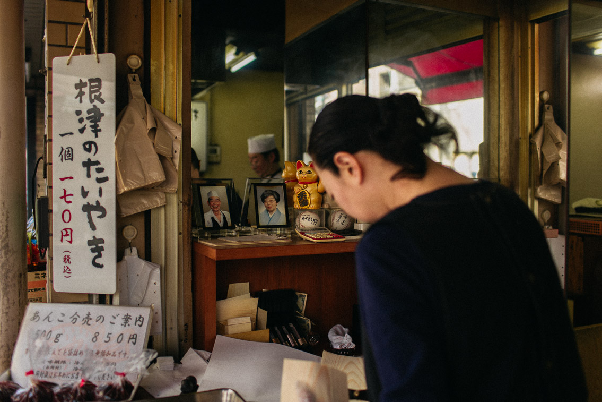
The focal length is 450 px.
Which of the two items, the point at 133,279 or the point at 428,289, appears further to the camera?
the point at 133,279

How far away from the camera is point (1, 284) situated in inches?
62.6

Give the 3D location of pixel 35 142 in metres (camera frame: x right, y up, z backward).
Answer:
(-4.36, 0.97, -7.40)

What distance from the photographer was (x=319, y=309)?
6.68 ft

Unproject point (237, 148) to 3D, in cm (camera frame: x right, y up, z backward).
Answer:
(-65, 54, -466)

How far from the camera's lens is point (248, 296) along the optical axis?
1833mm

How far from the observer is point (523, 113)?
261cm

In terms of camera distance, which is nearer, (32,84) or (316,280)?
(316,280)

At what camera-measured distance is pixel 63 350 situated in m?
1.43

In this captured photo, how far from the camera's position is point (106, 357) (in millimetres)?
1436

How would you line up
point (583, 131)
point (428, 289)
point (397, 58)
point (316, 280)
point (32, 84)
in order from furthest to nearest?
1. point (32, 84)
2. point (397, 58)
3. point (583, 131)
4. point (316, 280)
5. point (428, 289)

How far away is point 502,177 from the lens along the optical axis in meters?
2.66

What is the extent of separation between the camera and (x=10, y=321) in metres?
1.60

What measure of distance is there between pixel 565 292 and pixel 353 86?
1.73 meters

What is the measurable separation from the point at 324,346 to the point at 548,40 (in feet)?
7.06

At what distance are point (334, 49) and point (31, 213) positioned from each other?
4106mm

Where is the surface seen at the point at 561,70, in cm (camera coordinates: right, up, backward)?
(150, 75, -259)

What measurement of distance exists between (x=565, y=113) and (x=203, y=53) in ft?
8.31

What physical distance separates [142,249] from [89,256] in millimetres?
222

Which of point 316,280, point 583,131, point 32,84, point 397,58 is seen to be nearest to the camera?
point 316,280

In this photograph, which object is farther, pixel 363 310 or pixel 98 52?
pixel 98 52

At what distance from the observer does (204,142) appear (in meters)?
4.65

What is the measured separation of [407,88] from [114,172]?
2243 mm
